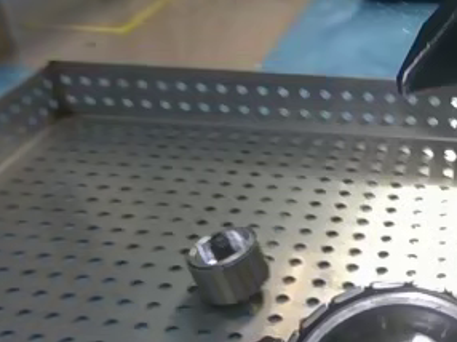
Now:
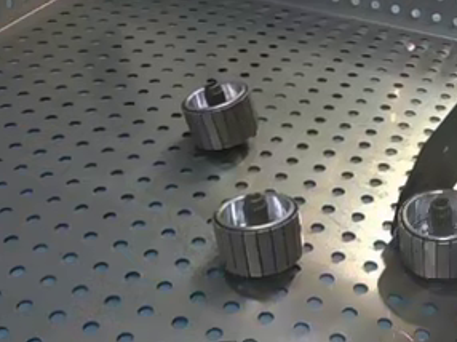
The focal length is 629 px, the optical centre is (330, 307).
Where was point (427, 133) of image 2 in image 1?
[442, 246]
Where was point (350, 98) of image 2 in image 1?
[350, 219]
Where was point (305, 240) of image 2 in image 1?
out of view
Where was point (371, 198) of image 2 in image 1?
hidden
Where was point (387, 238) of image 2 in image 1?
out of view
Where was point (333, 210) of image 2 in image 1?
out of view
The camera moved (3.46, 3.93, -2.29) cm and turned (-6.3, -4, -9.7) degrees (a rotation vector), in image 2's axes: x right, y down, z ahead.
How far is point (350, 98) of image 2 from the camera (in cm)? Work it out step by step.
Same point in image 1: (350, 219)
Lens distortion: small
With the camera's turn undone = (350, 219) rotated by (6.3, 4, 9.7) degrees = (416, 155)
Parallax in x = 416 - 350 = 66 px
Pixels from centre = 416 - 330 = 86 px
Depth = (focal length * move right - pixels from centre * move ahead) / parallax = (629 * 3.46 - 86 * (-2.29)) / 66 = (2176.34 - (-196.94)) / 66 = 2373.28 / 66 = 36.0 cm
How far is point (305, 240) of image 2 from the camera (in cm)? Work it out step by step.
Same point in image 1: out of view, so can't triangulate
Depth by eye: about 27.6 cm
